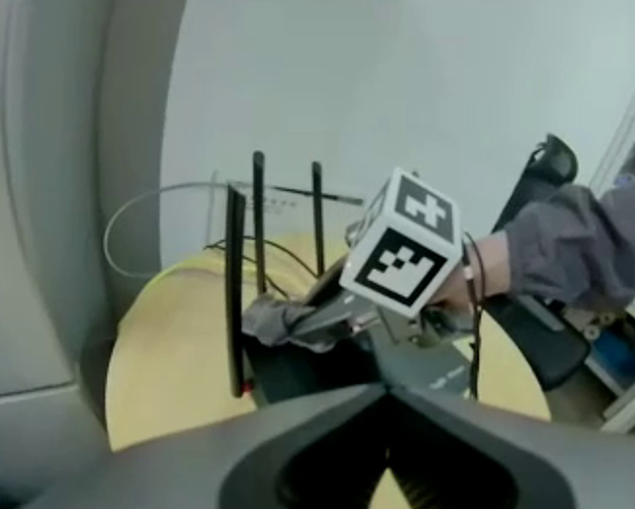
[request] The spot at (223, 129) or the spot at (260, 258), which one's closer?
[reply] The spot at (260, 258)
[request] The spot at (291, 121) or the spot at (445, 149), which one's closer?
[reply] The spot at (291, 121)
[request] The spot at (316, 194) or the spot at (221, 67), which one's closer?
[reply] The spot at (316, 194)
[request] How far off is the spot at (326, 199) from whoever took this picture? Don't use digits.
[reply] Fifty-nine centimetres
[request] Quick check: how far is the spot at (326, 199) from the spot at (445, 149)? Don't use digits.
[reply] Thirty-two centimetres
